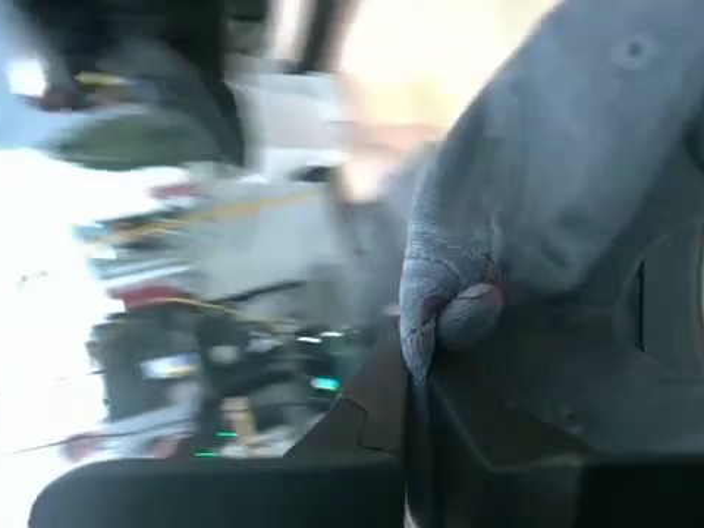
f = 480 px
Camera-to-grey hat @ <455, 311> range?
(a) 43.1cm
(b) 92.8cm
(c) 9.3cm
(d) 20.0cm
(c) 9.3cm
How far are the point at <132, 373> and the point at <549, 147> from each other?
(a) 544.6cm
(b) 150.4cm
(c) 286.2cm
(c) 286.2cm
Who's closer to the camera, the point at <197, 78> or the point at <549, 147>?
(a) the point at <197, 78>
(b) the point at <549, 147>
(b) the point at <549, 147>
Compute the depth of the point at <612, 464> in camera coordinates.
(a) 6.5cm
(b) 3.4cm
(b) 3.4cm
